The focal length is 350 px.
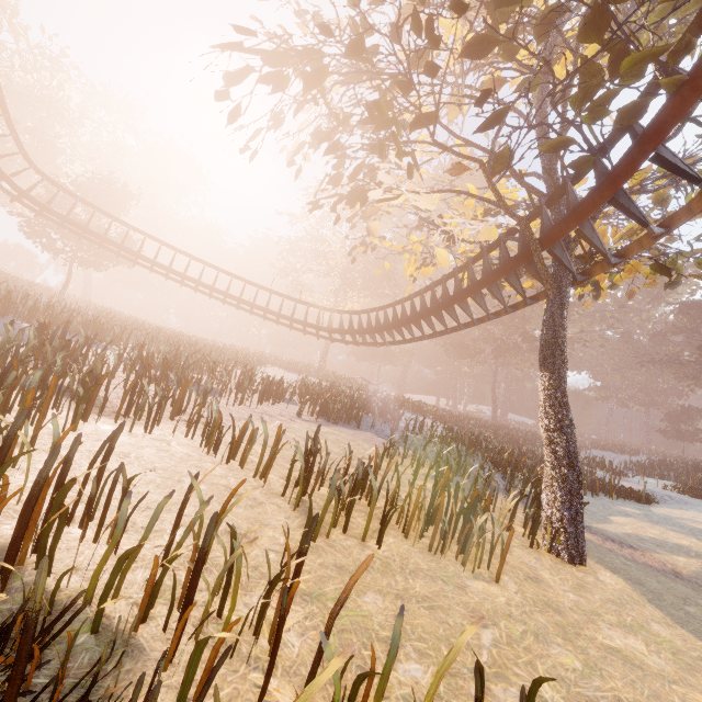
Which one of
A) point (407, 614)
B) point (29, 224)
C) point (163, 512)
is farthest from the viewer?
point (29, 224)

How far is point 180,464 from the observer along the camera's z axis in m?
6.05

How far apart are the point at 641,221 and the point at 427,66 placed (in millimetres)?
4864

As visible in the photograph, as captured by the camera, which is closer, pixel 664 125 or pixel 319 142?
pixel 664 125

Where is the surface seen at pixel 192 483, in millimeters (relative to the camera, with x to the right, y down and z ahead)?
(-1559, 1300, 3453)

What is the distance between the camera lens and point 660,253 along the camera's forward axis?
421 inches

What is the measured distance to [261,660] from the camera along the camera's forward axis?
2.87m

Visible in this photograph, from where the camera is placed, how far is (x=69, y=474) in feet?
15.4

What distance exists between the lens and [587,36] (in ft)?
17.5

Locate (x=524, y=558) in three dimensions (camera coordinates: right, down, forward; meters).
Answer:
(3.32, 3.97, 6.71)

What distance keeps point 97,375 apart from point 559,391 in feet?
32.3

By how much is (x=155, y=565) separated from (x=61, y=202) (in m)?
36.7

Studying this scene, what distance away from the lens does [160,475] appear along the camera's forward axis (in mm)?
5445

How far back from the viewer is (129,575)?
10.9 feet

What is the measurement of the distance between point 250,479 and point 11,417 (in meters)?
4.01

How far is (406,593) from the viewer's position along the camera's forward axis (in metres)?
4.41

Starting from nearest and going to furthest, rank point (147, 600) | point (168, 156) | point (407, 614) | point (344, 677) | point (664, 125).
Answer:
1. point (147, 600)
2. point (344, 677)
3. point (407, 614)
4. point (664, 125)
5. point (168, 156)

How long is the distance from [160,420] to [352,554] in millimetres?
5019

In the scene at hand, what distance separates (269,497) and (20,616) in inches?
149

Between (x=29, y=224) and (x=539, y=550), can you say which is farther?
(x=29, y=224)

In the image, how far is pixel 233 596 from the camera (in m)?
2.94

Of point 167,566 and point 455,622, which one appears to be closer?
point 167,566

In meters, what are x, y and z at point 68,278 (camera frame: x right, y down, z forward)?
(-23.27, -6.01, 28.92)
